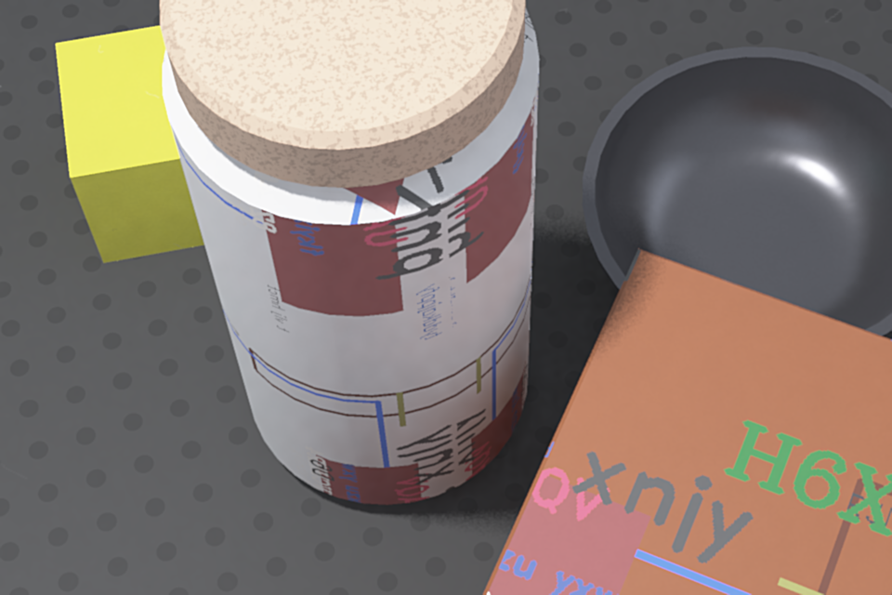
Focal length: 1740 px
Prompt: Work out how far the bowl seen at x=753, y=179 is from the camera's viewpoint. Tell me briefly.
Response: Around 431 millimeters.

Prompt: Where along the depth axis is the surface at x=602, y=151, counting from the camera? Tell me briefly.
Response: 410 millimeters from the camera.

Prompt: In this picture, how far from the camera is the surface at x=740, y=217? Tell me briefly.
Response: Close to 426 millimeters.

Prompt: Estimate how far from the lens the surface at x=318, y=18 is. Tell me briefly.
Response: I'd estimate 280 millimeters.

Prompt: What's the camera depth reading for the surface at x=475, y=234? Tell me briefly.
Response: The depth is 302 millimeters.

